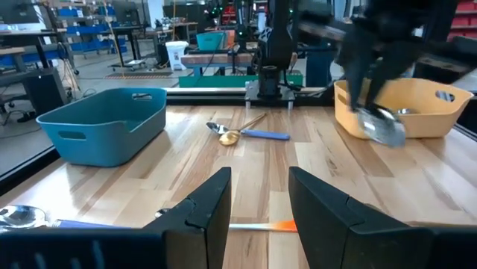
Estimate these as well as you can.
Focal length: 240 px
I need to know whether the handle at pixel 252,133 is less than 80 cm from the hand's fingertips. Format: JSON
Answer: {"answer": true}
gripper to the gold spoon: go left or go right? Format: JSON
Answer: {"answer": "left"}
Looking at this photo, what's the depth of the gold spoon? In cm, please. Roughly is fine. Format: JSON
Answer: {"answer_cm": 46}
